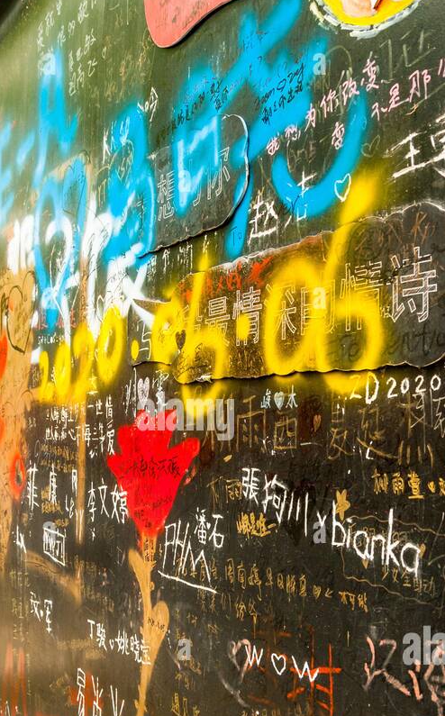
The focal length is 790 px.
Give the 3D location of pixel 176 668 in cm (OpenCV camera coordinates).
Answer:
(-12, 81, 198)

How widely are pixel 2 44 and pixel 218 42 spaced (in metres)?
2.07

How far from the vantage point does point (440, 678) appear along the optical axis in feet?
4.07

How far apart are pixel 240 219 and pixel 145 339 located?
0.52 meters

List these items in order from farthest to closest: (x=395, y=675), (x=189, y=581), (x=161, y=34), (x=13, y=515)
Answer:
(x=13, y=515) → (x=161, y=34) → (x=189, y=581) → (x=395, y=675)

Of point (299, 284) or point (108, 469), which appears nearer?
point (299, 284)

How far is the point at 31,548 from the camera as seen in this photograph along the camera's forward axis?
3.04 metres

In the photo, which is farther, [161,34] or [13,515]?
[13,515]

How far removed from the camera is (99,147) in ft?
8.71

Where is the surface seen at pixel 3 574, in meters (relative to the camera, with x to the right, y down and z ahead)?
(-0.96, 0.95, 3.36)

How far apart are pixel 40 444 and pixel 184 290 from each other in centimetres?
122

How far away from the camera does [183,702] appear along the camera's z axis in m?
1.94

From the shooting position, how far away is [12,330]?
3.40 metres

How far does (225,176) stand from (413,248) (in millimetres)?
684

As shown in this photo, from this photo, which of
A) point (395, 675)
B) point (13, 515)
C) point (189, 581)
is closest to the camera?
point (395, 675)

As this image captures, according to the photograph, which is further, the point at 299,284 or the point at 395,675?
the point at 299,284

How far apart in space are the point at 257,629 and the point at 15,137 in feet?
8.36

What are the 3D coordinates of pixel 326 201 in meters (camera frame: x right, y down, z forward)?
(0.20, -0.30, 1.62)

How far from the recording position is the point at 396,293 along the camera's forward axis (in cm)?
142

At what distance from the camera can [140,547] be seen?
2.21m

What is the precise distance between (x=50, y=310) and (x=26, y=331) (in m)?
0.30

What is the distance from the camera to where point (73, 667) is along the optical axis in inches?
102

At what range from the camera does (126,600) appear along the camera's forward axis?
7.42 feet
